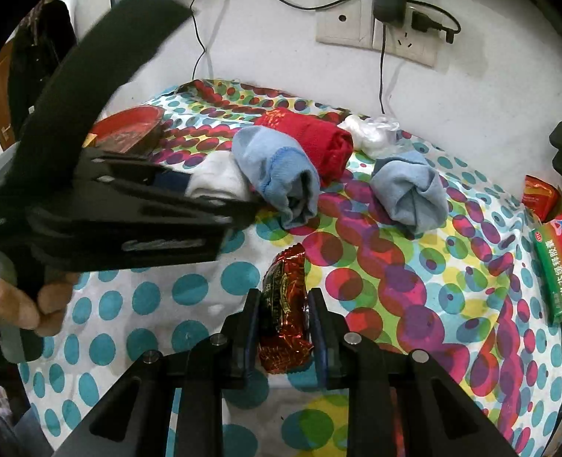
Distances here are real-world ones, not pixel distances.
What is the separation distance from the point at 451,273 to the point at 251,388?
15.5 cm

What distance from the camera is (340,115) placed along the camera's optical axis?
29.1 centimetres

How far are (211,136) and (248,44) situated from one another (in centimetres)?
21.2

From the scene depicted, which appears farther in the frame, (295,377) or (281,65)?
(281,65)

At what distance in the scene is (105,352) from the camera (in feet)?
0.326

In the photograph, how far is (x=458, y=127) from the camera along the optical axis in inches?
8.45

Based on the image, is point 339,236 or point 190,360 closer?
point 190,360

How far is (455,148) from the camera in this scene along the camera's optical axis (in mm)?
236

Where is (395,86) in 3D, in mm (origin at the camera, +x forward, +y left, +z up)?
(237, -154, 196)

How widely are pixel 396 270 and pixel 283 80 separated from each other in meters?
0.345

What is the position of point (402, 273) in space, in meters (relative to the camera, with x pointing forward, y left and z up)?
(0.136, -0.082, -0.030)

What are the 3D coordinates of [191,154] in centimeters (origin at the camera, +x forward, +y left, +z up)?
(24.7, 10.7, 8.8)

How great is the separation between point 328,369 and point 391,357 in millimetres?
25

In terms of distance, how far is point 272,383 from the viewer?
9.6 cm

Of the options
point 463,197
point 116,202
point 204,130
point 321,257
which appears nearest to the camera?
point 116,202

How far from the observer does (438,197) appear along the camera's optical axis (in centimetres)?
12.3

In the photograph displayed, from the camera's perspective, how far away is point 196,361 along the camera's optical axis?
0.206 feet

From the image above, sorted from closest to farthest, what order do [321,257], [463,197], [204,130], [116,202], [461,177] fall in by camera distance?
[116,202] → [321,257] → [463,197] → [461,177] → [204,130]

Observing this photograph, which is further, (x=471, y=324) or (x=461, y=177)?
(x=461, y=177)

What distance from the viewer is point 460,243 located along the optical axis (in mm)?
150

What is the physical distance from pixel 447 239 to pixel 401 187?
72 mm

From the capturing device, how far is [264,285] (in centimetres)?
11.9

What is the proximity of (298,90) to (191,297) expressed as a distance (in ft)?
1.137
